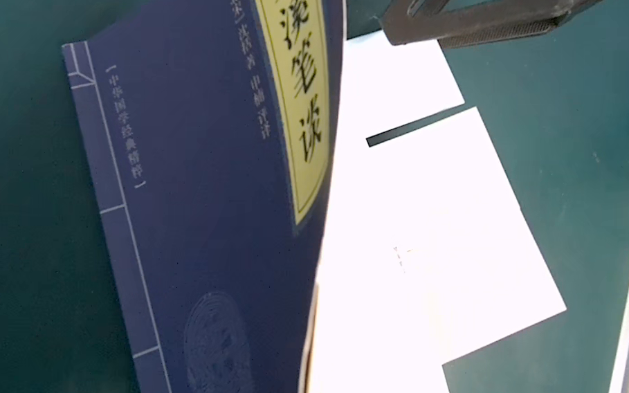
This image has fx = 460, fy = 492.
> What depth would a depth sensor at the camera report for the point at (376, 230)? Report lengths in inches. Number only.
8.9
> At what distance from the camera does the point at (416, 279) appear? Report lengths in inches. Number only.
9.3
> From where the camera sits, does the point at (21, 384) lie nearer than the point at (464, 282)? (yes/no)
yes
> distance camera the point at (534, 119)
Report lengths in inches. Number only.
11.8
> What depth would a depth sensor at the camera report for the point at (394, 142)? Report lengths in inches. Number only.
9.6
